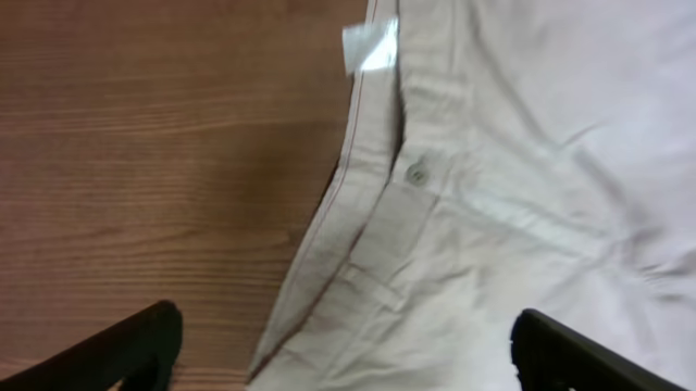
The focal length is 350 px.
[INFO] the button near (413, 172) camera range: 28.5 cm
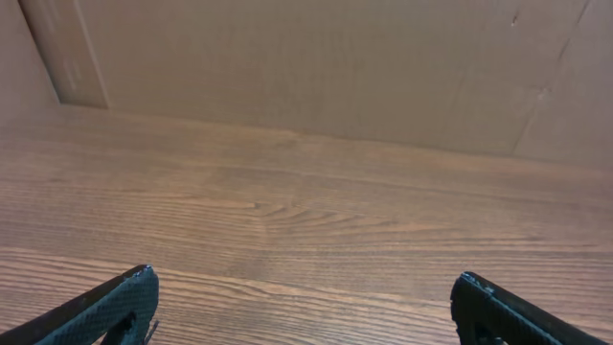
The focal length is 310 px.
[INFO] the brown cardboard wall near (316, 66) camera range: 54.6 cm
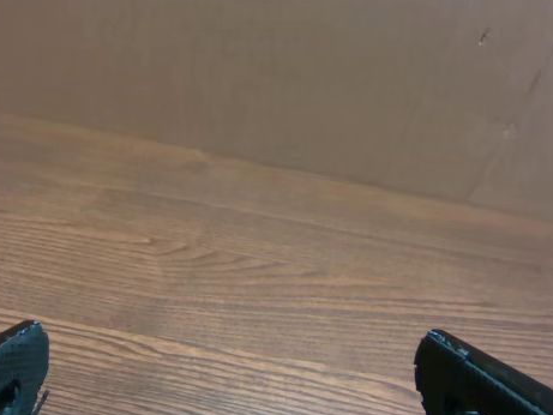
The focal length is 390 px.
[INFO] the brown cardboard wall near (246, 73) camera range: 54.5 cm
